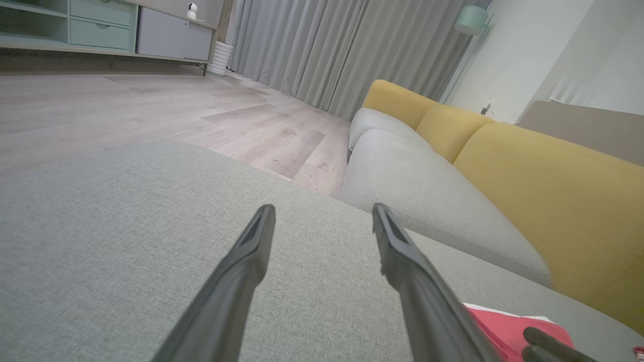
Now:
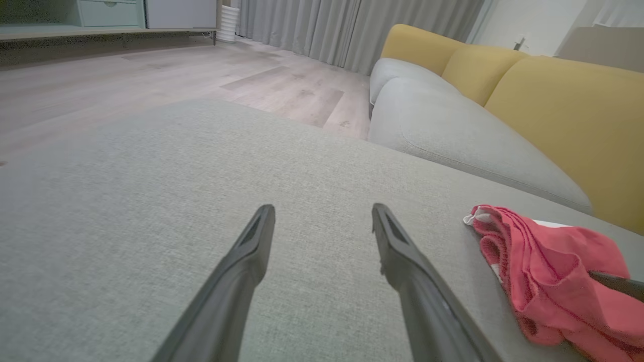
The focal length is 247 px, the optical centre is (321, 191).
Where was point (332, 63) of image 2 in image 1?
[317, 106]
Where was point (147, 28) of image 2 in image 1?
[136, 53]
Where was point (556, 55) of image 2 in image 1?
[517, 123]
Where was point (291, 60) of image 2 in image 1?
[278, 98]
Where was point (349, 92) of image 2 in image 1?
[330, 135]
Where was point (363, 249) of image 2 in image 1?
[308, 347]
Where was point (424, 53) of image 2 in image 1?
[401, 107]
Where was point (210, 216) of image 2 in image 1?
[138, 302]
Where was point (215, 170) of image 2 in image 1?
[160, 238]
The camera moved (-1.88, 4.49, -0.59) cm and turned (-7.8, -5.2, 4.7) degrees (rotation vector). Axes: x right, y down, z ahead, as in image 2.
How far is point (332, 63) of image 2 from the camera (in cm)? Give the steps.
Same point in image 1: (317, 106)
Lens distortion: small
Corrected for the turn = (317, 106) rotated by (7.8, 5.2, -4.7) degrees = (331, 66)
Parallax in y = 66 - 63 = 3 px, too small to triangulate
Estimated depth ≈ 337.6 cm
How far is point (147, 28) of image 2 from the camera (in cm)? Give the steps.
Same point in image 1: (136, 53)
Lens distortion: too large to triangulate
Estimated depth ≈ 169.8 cm
